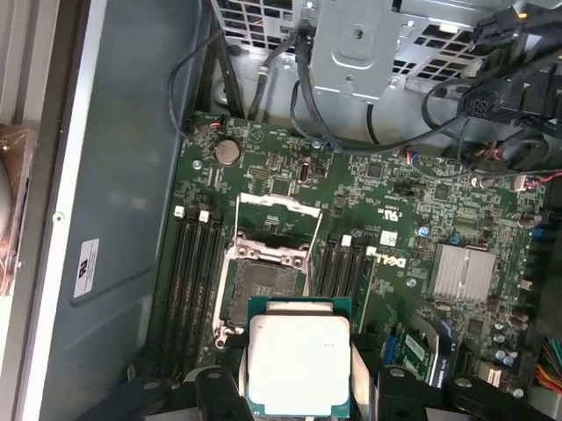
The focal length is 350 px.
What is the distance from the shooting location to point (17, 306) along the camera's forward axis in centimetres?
14.6

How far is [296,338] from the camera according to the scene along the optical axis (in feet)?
0.468

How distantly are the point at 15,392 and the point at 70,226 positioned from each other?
0.075 m

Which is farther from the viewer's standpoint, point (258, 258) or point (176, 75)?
point (258, 258)

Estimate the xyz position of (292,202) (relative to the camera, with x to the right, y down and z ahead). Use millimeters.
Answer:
(10, -11, 292)

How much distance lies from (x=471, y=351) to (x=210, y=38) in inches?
13.26

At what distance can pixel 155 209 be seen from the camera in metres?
0.272

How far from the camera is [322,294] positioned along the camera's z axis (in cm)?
29.2

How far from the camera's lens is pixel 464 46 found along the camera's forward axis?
0.752 ft

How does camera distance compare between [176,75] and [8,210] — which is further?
[8,210]

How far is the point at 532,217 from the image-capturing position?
0.281 m

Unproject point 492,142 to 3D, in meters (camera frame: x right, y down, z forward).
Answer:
(0.172, -0.059, 0.279)

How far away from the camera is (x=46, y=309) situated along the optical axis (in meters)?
0.147

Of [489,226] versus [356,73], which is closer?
[356,73]

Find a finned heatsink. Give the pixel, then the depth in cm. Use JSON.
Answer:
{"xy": [463, 274], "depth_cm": 28.3}

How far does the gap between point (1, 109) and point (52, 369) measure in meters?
0.269

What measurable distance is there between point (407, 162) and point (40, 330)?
0.883 feet

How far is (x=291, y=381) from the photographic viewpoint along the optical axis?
0.468ft

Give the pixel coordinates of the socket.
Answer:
(264, 290)

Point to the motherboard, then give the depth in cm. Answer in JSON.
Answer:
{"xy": [395, 220], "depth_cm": 29.2}
